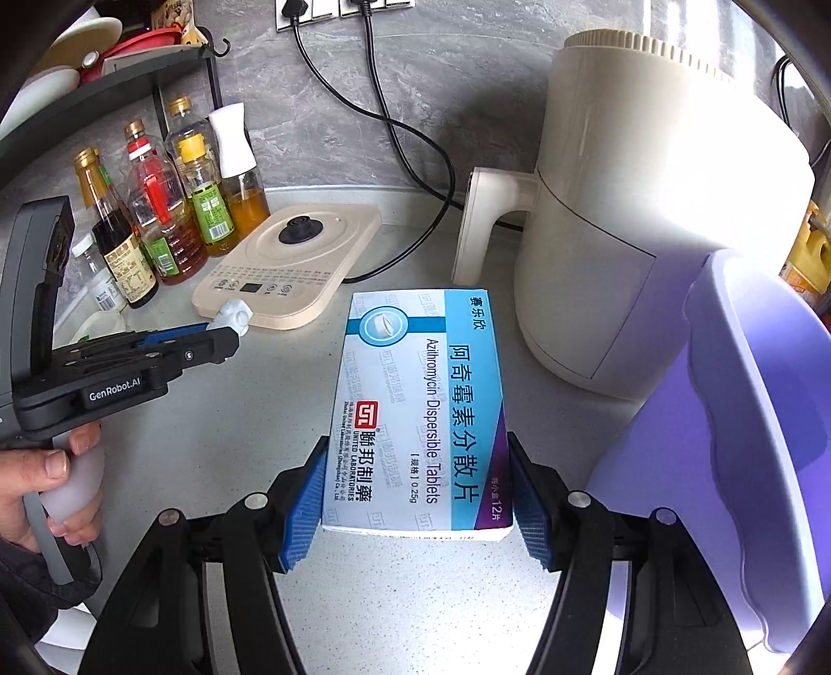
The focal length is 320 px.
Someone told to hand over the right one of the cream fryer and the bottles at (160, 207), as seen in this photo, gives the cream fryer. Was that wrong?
no
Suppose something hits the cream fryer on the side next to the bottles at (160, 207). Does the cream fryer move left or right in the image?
right
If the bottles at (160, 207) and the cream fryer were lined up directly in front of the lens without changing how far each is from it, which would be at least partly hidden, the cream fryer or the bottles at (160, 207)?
the bottles
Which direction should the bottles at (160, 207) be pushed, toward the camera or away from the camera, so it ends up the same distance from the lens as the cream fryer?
toward the camera
